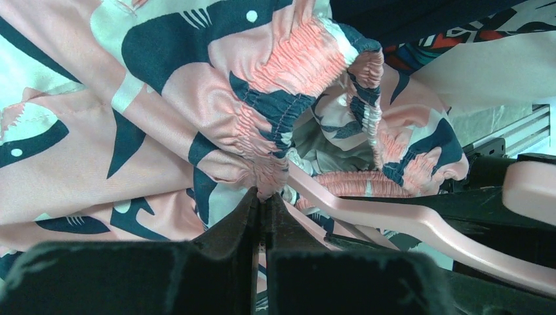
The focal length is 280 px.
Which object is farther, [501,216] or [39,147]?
[39,147]

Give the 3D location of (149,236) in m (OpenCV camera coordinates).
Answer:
(-0.089, 0.054, 0.196)

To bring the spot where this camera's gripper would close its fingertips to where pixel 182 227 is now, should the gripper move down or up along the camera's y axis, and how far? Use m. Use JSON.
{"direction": "down", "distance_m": 0.031}

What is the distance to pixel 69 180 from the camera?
0.164 m

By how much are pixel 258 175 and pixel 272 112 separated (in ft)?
0.110

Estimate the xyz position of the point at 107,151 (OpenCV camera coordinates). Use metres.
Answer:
(-0.102, -0.005, 0.169)

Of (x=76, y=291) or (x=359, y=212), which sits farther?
(x=359, y=212)

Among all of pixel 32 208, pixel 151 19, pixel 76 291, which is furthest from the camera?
pixel 32 208

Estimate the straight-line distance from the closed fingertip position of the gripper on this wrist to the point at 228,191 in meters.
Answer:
0.020

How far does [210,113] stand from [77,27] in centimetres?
7.8

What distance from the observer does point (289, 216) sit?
101mm

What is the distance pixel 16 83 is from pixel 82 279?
18.0cm

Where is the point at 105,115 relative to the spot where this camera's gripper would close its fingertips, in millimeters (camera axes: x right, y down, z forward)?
(-94, -43, 15)

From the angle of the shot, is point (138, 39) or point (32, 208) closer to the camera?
point (138, 39)

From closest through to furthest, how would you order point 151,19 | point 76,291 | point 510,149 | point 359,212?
point 76,291
point 151,19
point 359,212
point 510,149

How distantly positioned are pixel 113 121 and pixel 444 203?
0.184 metres

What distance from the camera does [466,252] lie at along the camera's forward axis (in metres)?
0.117

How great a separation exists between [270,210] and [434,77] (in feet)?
0.728

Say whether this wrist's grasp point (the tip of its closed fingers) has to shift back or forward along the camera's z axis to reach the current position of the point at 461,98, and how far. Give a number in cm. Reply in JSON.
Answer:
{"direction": "forward", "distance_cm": 9.9}

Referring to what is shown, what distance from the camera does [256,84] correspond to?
0.117 metres

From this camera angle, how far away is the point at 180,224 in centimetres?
19.9

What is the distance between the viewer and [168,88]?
0.397 feet

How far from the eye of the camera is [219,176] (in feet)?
0.461

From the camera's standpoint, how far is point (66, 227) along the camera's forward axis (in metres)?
0.183

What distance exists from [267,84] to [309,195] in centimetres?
6.2

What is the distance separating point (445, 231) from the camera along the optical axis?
0.121 metres

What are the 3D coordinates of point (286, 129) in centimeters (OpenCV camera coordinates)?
(0.4, -1.2, 11.5)
